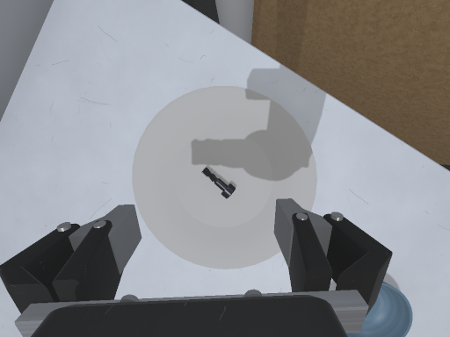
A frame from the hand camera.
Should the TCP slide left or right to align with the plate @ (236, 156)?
right
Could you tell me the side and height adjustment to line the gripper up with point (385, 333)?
8.6 inches to the right; 8.8 inches down
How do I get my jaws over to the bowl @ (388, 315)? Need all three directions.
8.9 inches to the right; 8.1 inches down; 3.0 inches forward
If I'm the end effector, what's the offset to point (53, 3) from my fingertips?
8.6 inches to the left; 7.2 inches up; 9.4 inches forward
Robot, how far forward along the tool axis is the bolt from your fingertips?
5.2 inches
